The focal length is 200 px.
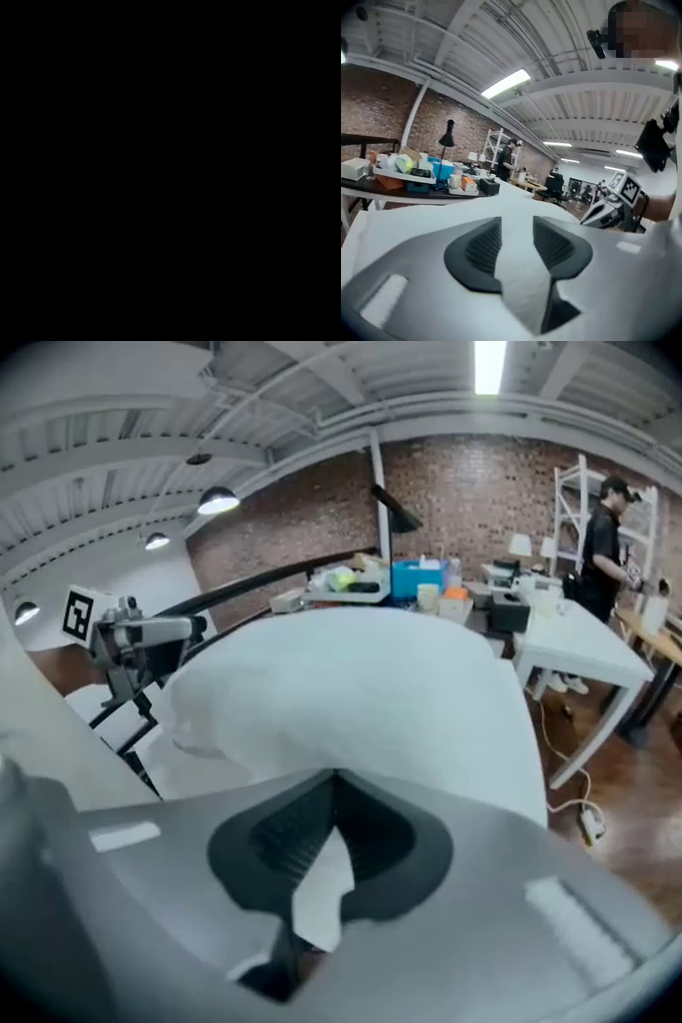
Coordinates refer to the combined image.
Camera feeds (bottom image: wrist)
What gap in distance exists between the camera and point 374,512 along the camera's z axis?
2140mm

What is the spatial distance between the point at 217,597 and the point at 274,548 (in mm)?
3086

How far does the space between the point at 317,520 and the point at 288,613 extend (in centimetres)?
255.6

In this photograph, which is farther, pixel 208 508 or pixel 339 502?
pixel 339 502

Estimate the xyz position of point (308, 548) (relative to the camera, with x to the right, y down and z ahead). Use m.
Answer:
(-0.528, -2.194, 2.874)

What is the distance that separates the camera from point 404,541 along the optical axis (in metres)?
2.21

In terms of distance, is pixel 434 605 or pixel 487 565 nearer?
pixel 434 605

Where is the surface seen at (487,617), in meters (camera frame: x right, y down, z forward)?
(0.579, -0.250, 0.673)

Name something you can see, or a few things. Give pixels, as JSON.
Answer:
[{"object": "pillowcase", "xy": [359, 689]}]

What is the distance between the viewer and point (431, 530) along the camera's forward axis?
1.99 meters

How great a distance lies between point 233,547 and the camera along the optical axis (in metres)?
3.48

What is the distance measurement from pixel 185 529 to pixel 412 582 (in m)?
6.07

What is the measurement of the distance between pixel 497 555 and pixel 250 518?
406.7cm

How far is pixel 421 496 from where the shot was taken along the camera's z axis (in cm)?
177.1

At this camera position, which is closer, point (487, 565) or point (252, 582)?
point (252, 582)

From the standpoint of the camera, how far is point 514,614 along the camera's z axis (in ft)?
1.67

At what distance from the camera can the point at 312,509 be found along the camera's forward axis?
2.44 meters

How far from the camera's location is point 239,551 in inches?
138.75
